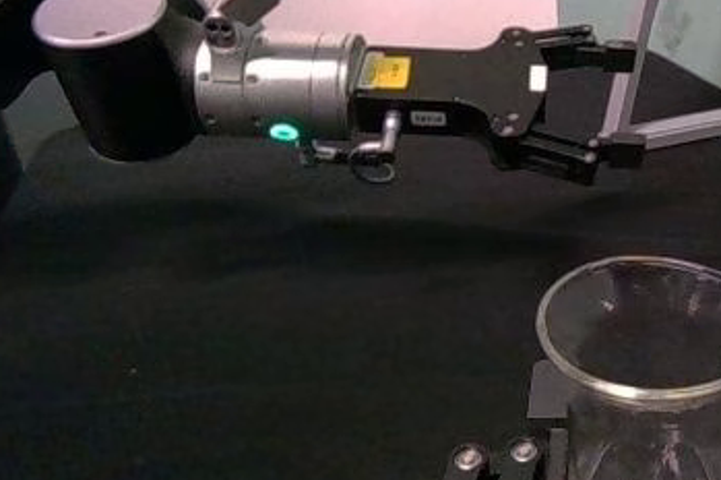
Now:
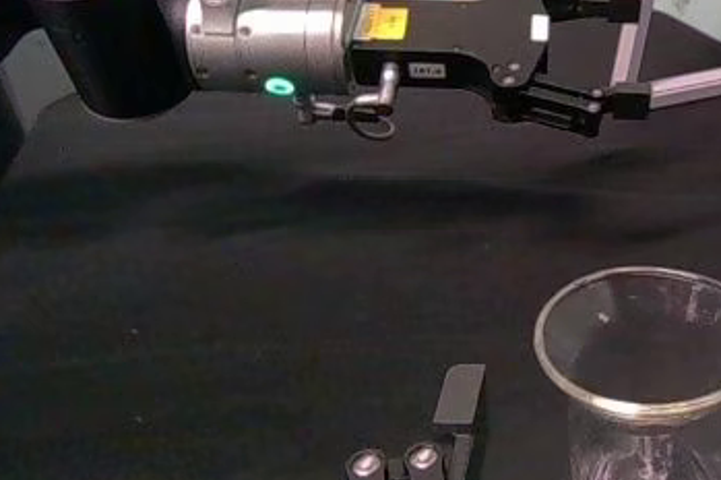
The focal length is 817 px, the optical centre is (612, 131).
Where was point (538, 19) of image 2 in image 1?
[536, 69]
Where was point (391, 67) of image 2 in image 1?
[394, 115]
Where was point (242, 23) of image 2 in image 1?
[250, 71]
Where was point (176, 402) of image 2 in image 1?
[176, 443]
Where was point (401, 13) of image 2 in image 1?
[404, 62]
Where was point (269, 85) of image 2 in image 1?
[273, 131]
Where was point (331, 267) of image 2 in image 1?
[329, 308]
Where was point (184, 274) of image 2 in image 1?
[184, 313]
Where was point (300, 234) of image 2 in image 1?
[298, 275]
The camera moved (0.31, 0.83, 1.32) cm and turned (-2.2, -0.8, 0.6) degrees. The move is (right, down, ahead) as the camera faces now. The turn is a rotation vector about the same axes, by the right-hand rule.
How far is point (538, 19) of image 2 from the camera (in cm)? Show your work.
Same point in image 1: (536, 69)
Lens distortion: small
Corrected for the turn = (536, 69) rotated by (2.2, 0.8, -0.6) degrees = (546, 38)
Shift in y = 38 - 19 = 19 px
Pixels from centre = 38 - 131 = -93 px
Depth = (focal length × move down - pixels from centre × move ahead) / shift = (817 × 0.83 - (-93) × 1.32) / 19 = (678.11 - (-122.76)) / 19 = 800.87 / 19 = 42.2 cm
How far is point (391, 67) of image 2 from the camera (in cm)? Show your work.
Same point in image 1: (394, 115)
Lens distortion: small
Corrected for the turn = (394, 115) rotated by (2.2, 0.8, -0.6) degrees = (406, 86)
Shift in y = 86 - 67 = 19 px
Pixels from centre = 86 - 131 = -45 px
Depth = (focal length × move down - pixels from centre × move ahead) / shift = (817 × 0.83 - (-45) × 1.32) / 19 = (678.11 - (-59.4)) / 19 = 737.51 / 19 = 38.8 cm
